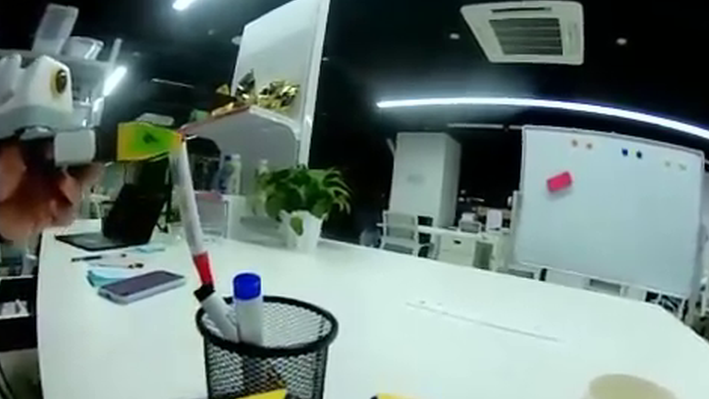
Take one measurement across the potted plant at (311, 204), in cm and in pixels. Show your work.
True size: about 31.0 cm
Endpoints: (271, 216), (348, 194)
Size in pixels = sqrt((348 - 271)^2 + (216 - 194)^2) = 80 px
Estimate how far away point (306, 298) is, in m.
0.572
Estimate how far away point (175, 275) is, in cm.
54.3
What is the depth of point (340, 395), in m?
0.272
